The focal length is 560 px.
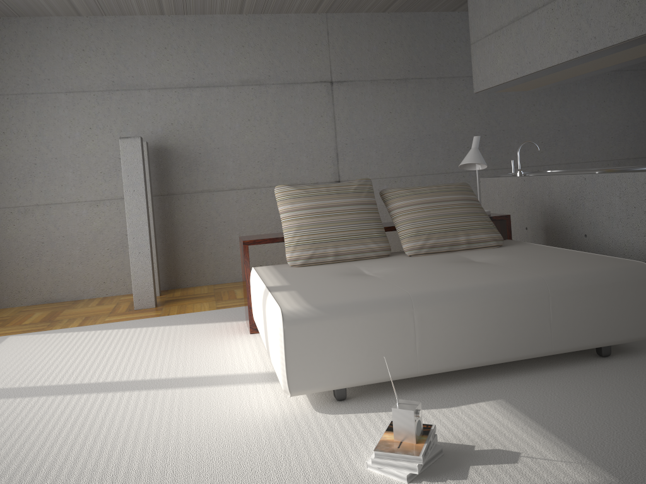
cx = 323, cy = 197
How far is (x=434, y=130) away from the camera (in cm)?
711

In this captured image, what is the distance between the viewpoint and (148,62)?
20.8 feet

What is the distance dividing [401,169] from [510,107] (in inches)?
67.8

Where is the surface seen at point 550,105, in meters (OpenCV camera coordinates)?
(3.04, -1.23, 7.45)

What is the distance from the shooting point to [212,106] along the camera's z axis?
6.50 metres

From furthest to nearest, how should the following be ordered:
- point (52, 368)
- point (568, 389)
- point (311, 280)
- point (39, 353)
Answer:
point (39, 353)
point (52, 368)
point (311, 280)
point (568, 389)

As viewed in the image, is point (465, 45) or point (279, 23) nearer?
point (279, 23)

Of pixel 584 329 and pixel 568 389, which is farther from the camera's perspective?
pixel 584 329

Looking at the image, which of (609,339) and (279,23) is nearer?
(609,339)

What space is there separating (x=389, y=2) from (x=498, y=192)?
8.43ft

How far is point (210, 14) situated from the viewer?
6481mm

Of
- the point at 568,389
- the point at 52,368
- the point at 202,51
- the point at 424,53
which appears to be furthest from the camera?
the point at 424,53

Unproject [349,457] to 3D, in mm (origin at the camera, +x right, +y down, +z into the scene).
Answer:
(106, 1058, 2263)

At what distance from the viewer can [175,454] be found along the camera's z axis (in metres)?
2.41

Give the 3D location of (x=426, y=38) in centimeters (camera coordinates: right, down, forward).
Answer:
(131, -201, 706)

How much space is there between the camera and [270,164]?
21.9ft

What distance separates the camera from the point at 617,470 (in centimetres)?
202

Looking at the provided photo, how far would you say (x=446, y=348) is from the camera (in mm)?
2867

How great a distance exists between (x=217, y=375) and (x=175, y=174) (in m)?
3.50

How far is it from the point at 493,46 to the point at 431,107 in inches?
56.3

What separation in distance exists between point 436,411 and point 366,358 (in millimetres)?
409

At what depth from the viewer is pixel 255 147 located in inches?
260

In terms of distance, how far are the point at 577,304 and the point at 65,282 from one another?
5300mm
